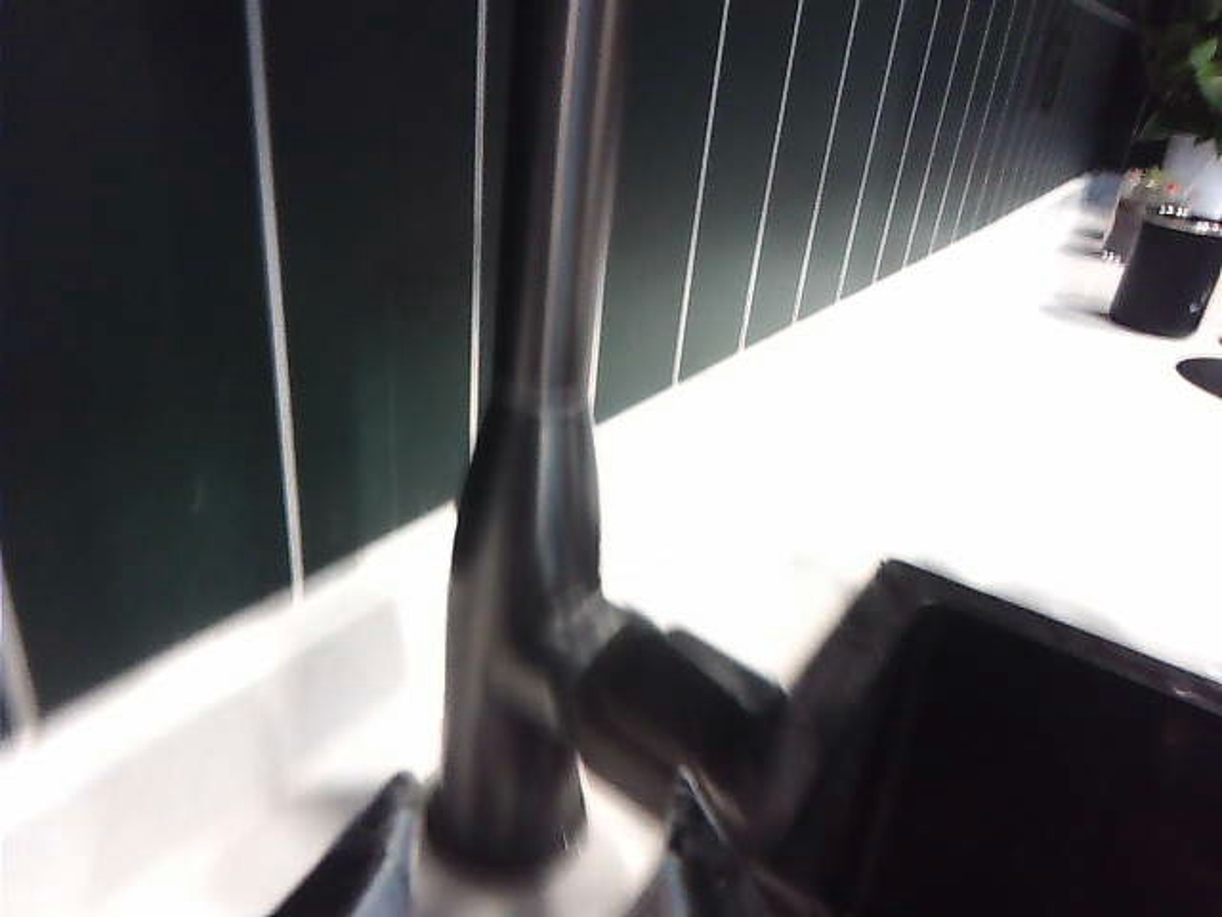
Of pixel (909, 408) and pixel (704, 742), pixel (704, 742) is higher.
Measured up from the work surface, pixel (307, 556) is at 7.1 cm.
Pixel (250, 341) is 14.3 cm above the work surface.
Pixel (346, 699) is 2.3 cm above the work surface.
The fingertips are 15.0 cm off the work surface.
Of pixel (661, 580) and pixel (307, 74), pixel (307, 74) is higher.
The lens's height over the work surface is 22.8 cm.
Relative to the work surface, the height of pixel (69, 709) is 6.2 cm.
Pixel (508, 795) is 3.3 cm above the work surface.
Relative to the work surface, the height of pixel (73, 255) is 17.1 cm.
